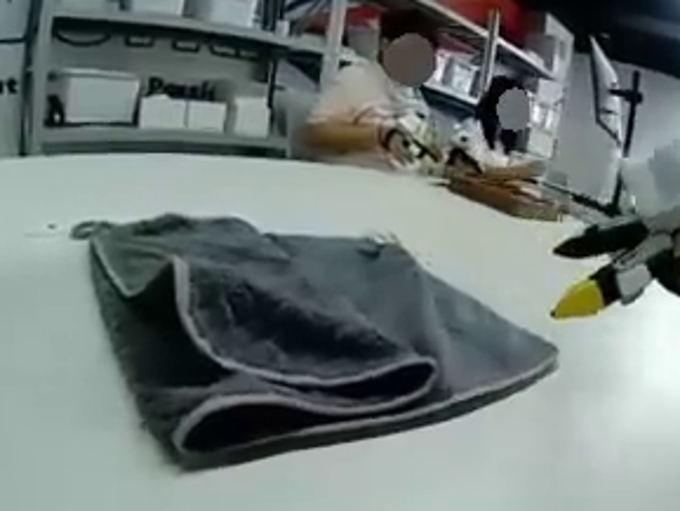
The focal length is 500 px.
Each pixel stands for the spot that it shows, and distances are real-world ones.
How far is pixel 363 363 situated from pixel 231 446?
9.3cm

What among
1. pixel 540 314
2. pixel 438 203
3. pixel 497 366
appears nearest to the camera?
pixel 497 366

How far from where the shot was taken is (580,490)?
0.243 meters

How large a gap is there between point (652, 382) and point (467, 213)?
576 millimetres

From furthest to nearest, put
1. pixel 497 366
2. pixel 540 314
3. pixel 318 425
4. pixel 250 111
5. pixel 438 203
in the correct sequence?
pixel 250 111, pixel 438 203, pixel 540 314, pixel 497 366, pixel 318 425

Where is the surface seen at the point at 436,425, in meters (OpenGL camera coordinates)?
(0.059, -0.095, -0.274)

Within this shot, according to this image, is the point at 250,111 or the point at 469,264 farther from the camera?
the point at 250,111

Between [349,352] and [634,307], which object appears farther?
[634,307]

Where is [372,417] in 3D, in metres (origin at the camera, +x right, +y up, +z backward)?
(0.020, -0.088, -0.264)

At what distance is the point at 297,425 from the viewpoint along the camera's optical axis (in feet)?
0.787

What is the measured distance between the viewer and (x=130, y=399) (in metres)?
0.233

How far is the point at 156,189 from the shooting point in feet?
2.192

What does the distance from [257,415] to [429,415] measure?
0.110m

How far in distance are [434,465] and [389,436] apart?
0.030m

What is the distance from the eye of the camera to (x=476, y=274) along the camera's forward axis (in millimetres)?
572

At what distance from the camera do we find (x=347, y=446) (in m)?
0.239

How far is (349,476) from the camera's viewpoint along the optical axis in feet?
0.715

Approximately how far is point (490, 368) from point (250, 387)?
191 millimetres

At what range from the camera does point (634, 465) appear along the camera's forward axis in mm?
277

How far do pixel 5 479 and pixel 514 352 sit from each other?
35.9 cm

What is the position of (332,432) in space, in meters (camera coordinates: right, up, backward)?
(-0.002, -0.091, -0.248)

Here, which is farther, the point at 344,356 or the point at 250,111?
the point at 250,111

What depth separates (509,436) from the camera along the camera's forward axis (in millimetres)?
278
